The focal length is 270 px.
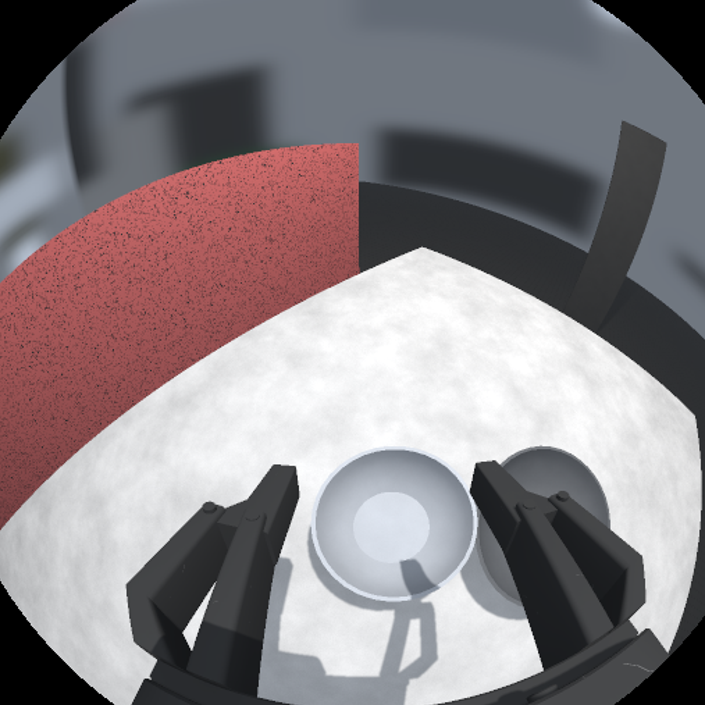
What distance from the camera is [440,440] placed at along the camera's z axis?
0.228 meters

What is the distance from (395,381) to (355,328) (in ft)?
0.326

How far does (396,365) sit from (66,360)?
1.912 ft

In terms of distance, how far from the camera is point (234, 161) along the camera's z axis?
0.364 metres

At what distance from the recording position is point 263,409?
0.847 feet

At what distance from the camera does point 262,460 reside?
217 mm

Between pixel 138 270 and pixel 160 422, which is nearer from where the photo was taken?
pixel 160 422

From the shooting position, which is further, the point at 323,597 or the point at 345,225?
the point at 345,225

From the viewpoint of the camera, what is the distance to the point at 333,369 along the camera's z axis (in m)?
0.296

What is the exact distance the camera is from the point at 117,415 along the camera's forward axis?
0.412 meters

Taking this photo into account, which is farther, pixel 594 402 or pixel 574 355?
pixel 574 355

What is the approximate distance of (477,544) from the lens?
0.435ft

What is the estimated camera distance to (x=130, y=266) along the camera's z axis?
12.92 inches

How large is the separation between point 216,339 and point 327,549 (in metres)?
0.522

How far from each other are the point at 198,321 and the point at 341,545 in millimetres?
502

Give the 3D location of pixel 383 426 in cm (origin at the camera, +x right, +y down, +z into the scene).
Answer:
(2.9, 6.9, 24.2)

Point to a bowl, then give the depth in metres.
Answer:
(394,523), 0.173 metres

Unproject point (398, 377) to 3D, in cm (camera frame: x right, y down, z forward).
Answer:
(5.0, 2.7, 28.4)
